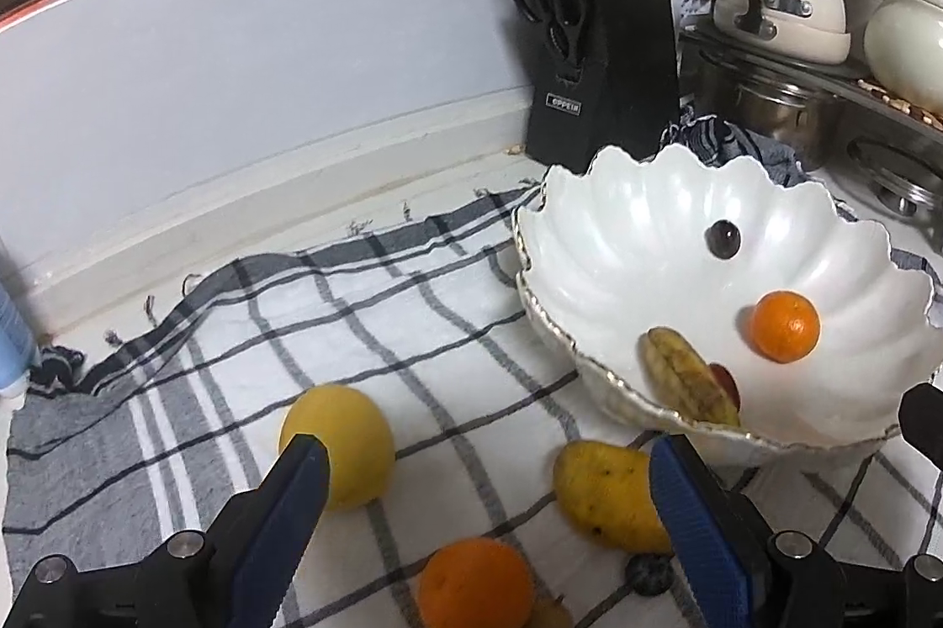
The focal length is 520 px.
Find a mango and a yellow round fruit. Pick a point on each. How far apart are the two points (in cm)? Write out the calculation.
Mango: pixel (605, 496), depth ≈ 20.6 cm
Yellow round fruit: pixel (348, 441), depth ≈ 21.2 cm
Gap across the image ≈ 11.2 cm
Depth gap = 21.2 - 20.6 = 0.6 cm
Distance = √(gap across the image² + depth gap²) = √(11.2² + 0.6²) = 11.2 cm
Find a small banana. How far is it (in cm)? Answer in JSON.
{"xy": [689, 378], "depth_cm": 24.2}
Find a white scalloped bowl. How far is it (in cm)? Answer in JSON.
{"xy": [664, 214], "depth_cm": 38.3}
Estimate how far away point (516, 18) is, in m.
0.470
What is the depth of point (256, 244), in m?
0.409
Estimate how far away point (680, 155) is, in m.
0.384
